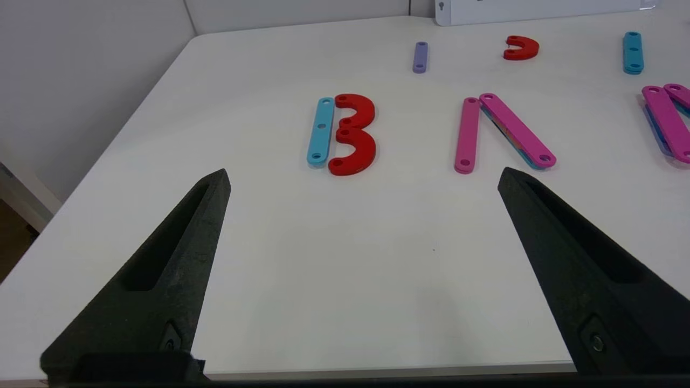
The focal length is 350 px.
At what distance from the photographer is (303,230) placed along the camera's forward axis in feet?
0.96

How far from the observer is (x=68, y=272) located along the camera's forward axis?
0.936 feet

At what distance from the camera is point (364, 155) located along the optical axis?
34.2 cm

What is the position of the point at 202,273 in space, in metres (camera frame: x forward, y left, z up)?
(0.095, 0.038, -0.023)

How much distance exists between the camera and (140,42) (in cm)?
52.0

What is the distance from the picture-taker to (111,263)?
11.31 inches

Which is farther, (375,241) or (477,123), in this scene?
(477,123)

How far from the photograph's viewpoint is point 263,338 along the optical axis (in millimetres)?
232

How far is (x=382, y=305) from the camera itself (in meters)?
0.24

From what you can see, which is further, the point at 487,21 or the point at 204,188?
the point at 487,21

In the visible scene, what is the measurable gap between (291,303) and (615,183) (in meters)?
0.29

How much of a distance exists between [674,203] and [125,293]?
371 mm

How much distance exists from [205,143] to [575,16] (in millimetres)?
583

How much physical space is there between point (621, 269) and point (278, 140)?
0.34 m

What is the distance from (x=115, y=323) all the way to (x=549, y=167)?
338 mm

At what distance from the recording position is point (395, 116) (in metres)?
0.40

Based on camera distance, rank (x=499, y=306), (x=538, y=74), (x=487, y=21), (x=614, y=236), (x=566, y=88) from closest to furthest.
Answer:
(x=499, y=306), (x=614, y=236), (x=566, y=88), (x=538, y=74), (x=487, y=21)

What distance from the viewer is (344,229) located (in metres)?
0.29

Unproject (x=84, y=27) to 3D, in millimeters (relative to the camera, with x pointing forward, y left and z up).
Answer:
(433, 323, 206)

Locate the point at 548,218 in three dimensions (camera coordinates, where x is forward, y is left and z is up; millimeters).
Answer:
(94, -56, -7)

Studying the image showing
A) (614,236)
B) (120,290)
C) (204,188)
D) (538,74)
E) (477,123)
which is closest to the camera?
(120,290)

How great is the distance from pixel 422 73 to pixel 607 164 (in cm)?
23.8

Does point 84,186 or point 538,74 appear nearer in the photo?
point 84,186
